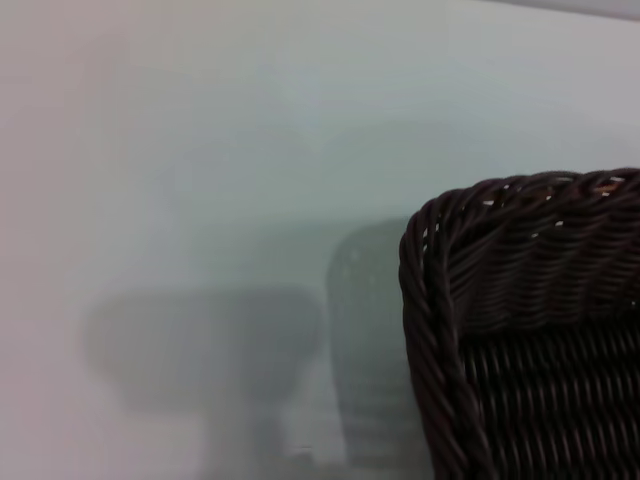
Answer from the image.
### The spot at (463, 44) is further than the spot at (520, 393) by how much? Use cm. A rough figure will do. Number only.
15

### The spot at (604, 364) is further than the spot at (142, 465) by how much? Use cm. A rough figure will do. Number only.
4

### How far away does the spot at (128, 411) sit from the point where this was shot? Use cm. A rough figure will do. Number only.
28

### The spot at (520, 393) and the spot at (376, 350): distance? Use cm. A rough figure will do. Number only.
7

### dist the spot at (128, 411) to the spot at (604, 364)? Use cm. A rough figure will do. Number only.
24

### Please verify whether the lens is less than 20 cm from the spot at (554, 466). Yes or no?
no

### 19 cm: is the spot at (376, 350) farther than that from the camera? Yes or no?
yes

